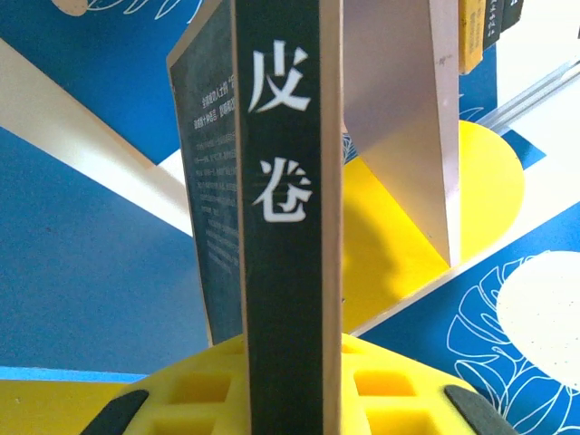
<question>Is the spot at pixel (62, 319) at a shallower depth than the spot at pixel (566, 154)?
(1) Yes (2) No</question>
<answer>1</answer>
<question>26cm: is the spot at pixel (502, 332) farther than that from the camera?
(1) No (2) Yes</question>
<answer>2</answer>
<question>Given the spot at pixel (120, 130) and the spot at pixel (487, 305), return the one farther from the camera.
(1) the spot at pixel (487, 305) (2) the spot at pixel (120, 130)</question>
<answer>1</answer>
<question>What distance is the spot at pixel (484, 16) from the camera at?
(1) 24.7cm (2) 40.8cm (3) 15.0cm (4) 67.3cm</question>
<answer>3</answer>
